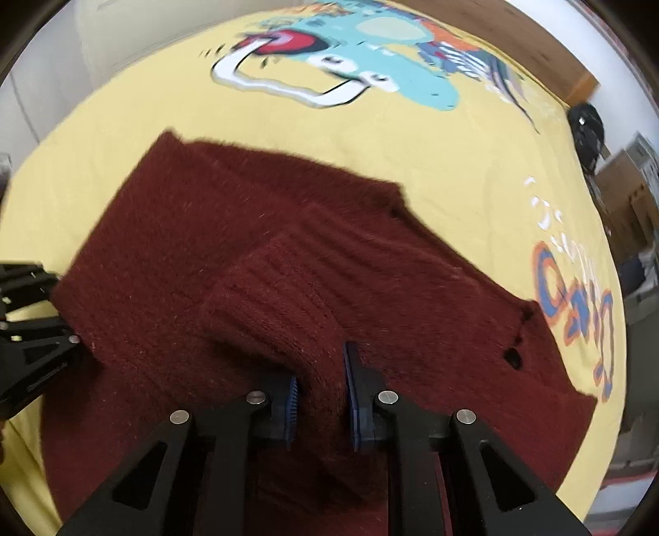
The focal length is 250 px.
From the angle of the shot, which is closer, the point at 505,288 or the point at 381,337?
the point at 381,337

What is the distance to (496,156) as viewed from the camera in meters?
0.28

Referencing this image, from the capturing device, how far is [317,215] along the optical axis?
0.461 feet

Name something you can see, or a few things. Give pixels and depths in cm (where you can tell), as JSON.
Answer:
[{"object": "black bag", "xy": [587, 128]}, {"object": "sweater", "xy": [164, 267], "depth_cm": 12.5}]

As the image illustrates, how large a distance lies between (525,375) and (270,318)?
0.20m

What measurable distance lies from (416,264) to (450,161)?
188 mm

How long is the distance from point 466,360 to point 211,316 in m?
0.15

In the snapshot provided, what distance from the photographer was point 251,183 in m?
0.15

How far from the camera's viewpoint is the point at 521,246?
0.22 metres

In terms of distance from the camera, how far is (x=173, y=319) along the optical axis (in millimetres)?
116

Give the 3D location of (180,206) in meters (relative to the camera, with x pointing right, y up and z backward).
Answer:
(-0.092, 0.047, -0.137)

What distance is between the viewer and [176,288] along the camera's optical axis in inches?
4.81

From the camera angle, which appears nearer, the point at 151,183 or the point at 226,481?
the point at 226,481

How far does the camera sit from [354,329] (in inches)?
4.77

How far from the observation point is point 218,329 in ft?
0.35

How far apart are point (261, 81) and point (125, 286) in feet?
0.96

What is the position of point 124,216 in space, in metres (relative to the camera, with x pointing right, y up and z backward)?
(-0.137, 0.044, -0.129)

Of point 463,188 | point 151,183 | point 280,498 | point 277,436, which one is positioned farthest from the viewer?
point 463,188
